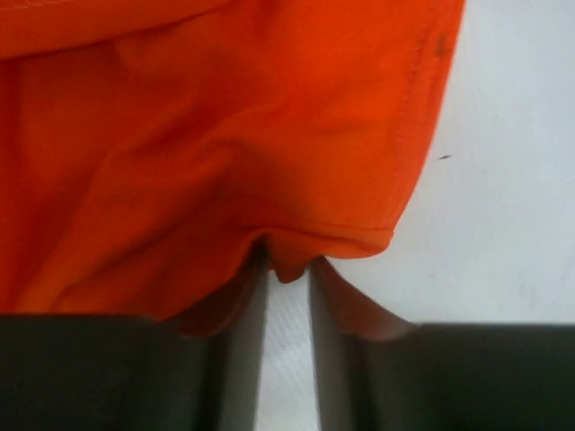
**Question:** Depth-wise, which is further back, the spot at <273, 315> or the spot at <98, 130>?
**Answer:** spot at <273, 315>

**Question:** From this vantage point, how far off is the spot at <165, 162>? Give it in millimetres. Number only.
**Answer:** 125

**Question:** Let me know the depth of the spot at <174, 165>. Give it in millimetres. Number only.
**Answer:** 126

**Question:** How far is the spot at <273, 315> away from the spot at <36, 33>? Give it in millimetres. Number only.
**Answer:** 138

**Question:** I want to know how far the spot at <314, 269> is from the camera. Give it in millimetres. Number only.
**Answer:** 122

